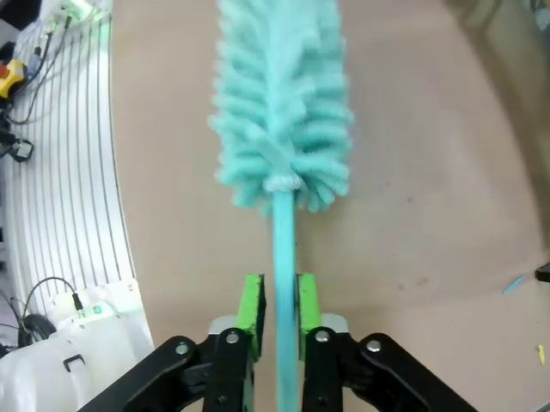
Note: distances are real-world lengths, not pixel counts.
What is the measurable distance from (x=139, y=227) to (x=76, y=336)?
0.672 ft

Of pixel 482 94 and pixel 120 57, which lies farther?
pixel 120 57

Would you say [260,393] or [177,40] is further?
[177,40]

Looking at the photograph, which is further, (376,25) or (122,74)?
(122,74)

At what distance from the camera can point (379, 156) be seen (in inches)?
11.17

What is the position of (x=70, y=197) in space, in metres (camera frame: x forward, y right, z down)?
(0.500, -0.387, -0.029)

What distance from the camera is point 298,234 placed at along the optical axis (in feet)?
0.95

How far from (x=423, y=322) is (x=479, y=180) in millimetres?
151

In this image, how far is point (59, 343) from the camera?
1.038 feet

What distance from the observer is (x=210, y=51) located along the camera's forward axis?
12.81 inches

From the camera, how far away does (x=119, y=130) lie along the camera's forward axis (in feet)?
1.10

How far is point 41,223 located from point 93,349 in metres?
0.33

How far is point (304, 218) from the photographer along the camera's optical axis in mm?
290

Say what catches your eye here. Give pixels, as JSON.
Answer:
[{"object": "duster", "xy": [283, 104]}]

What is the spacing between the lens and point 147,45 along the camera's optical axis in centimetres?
34.3

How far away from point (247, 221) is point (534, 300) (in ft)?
1.06

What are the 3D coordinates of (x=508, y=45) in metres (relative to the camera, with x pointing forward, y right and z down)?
(0.265, 0.291, -0.209)

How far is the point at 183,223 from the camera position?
0.31 meters
